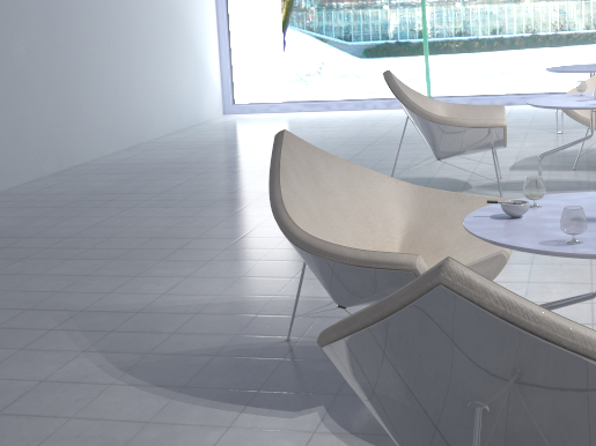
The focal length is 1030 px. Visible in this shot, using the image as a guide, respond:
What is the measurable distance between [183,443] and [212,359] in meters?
0.67

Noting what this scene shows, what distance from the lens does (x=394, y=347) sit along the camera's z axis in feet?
5.91

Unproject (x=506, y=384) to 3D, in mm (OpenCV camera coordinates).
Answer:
(345, 266, 1726)

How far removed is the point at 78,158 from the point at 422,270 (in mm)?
6041

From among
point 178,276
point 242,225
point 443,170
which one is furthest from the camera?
point 443,170

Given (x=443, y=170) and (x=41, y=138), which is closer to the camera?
(x=443, y=170)

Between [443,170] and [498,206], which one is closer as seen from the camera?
[498,206]

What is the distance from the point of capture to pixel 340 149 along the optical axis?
27.6 feet

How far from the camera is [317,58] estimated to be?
13.1 metres

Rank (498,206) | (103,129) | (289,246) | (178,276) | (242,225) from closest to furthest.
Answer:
(498,206)
(178,276)
(289,246)
(242,225)
(103,129)

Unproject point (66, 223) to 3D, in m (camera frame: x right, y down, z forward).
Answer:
(-1.36, 0.00, 6.03)

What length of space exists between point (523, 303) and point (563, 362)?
11cm

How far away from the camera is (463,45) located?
12600mm

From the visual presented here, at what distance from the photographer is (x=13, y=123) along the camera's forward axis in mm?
7506

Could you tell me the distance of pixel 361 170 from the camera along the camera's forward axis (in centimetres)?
367

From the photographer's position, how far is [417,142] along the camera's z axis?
8564mm

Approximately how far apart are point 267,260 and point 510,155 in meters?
3.29

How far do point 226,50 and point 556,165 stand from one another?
5595 millimetres

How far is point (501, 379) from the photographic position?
1.72 meters

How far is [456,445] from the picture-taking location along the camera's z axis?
6.29 feet

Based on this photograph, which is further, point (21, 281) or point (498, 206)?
point (21, 281)

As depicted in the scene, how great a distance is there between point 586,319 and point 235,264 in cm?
174

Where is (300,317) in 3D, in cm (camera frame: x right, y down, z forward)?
(1, 36, 395)
